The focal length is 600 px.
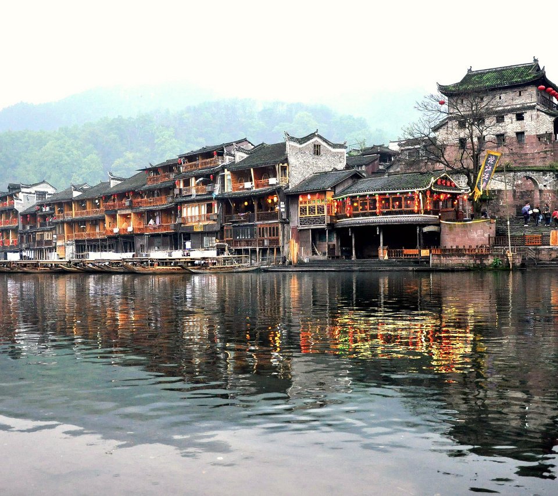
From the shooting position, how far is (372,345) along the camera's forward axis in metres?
13.5

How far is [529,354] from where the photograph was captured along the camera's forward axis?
11.9m

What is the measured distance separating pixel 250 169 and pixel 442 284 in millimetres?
34632

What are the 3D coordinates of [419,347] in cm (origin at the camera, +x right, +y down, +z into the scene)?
(304, 215, 1299)

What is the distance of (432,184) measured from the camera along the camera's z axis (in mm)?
50906

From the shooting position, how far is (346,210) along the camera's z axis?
180 ft

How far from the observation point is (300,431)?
742 centimetres

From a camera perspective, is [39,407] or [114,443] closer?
[114,443]

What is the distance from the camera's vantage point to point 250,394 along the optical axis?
9273mm

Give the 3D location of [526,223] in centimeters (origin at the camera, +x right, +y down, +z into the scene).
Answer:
(2055, -200, 4997)

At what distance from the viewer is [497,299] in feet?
75.6

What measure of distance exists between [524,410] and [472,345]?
514cm

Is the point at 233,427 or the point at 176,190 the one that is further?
the point at 176,190

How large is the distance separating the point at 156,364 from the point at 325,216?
45.7 metres

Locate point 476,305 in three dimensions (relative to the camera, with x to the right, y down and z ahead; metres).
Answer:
(6.90, 2.02, 21.05)

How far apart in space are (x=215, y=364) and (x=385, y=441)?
523 cm

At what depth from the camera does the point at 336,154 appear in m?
65.4

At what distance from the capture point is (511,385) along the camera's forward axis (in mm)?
9469

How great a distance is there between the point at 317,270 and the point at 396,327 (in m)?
34.8

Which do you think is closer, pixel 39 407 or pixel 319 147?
pixel 39 407

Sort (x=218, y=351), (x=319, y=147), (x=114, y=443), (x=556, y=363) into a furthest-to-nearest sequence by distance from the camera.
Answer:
(x=319, y=147), (x=218, y=351), (x=556, y=363), (x=114, y=443)

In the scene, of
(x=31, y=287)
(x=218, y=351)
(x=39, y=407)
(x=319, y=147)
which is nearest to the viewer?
(x=39, y=407)

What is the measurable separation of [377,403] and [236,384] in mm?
2456
